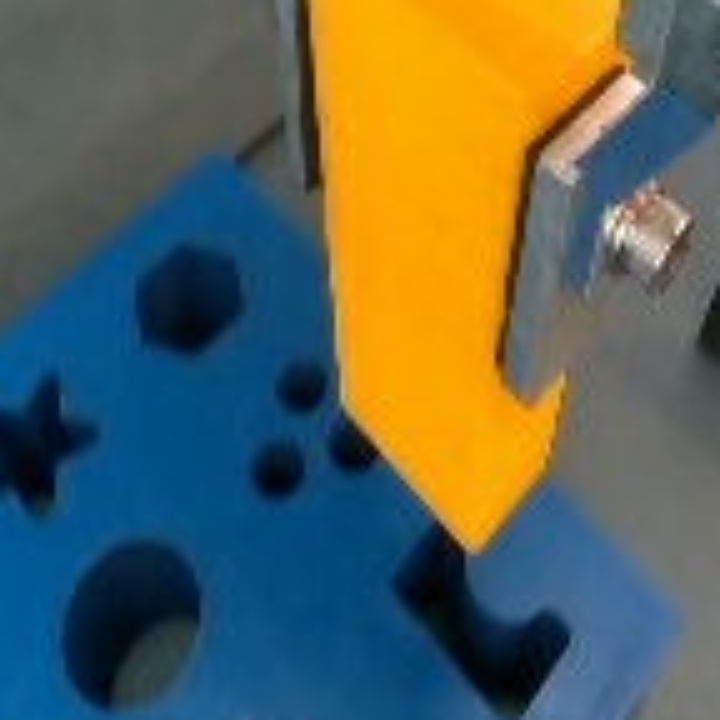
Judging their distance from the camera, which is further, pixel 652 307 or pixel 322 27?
pixel 652 307

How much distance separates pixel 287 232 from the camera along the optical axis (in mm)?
312

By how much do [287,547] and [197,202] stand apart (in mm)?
124

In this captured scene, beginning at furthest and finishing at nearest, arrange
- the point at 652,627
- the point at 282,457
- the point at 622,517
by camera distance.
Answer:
the point at 622,517 → the point at 282,457 → the point at 652,627

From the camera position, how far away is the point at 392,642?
23.4cm

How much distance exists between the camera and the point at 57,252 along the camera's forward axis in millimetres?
354

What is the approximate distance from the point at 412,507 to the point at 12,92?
22.5 centimetres

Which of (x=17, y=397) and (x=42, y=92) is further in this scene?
(x=42, y=92)

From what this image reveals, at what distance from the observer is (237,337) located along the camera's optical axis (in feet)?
0.947

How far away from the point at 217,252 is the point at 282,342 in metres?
0.044

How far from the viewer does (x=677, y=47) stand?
95mm

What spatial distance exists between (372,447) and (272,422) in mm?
37

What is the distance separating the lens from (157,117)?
37.4cm

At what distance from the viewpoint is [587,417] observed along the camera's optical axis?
32.6cm

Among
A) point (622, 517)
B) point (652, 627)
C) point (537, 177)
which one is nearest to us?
point (537, 177)

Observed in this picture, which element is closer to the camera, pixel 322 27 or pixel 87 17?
pixel 322 27

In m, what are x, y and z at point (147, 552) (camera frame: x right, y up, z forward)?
(-0.070, -0.048, 0.259)

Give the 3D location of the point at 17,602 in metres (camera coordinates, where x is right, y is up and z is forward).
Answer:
(-0.108, -0.057, 0.246)

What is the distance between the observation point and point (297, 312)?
29.3cm

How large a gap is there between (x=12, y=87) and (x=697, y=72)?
31.8cm

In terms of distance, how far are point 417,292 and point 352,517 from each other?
116 mm

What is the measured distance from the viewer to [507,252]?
12.4cm

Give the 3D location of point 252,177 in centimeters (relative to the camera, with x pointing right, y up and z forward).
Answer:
(-5.3, 6.8, 39.7)
